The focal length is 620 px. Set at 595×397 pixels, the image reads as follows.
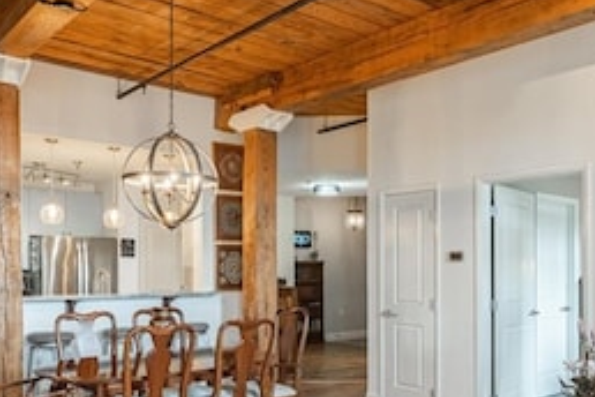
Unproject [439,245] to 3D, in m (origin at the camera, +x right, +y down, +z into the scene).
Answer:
(1.29, 0.44, 5.44)

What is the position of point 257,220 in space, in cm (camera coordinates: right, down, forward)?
(-40, 28, 679)

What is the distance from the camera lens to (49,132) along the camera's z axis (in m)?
6.32

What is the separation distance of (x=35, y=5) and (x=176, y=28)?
4.90ft

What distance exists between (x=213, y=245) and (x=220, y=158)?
1.02 m

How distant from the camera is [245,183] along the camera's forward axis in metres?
6.91

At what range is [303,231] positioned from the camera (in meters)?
11.9

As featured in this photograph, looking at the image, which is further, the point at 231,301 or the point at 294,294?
the point at 294,294

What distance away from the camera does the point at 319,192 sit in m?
10.6

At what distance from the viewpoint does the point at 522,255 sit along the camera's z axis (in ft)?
18.1

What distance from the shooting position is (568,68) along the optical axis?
4588 mm

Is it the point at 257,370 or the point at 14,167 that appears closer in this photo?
the point at 257,370

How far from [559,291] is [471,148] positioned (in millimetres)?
2163

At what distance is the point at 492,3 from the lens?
4.40 m

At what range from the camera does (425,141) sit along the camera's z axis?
5.70 meters

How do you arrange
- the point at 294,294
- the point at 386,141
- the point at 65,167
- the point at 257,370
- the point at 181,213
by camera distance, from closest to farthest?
1. the point at 257,370
2. the point at 181,213
3. the point at 386,141
4. the point at 65,167
5. the point at 294,294

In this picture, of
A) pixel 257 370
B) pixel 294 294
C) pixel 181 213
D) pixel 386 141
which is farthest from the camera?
pixel 294 294

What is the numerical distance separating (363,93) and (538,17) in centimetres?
268

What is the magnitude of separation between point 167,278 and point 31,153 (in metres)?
2.31

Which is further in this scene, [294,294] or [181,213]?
[294,294]

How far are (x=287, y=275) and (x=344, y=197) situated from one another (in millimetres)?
2064

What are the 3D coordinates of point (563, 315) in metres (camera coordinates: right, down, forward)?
(2.91, 1.28, 6.37)

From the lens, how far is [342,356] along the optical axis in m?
9.57
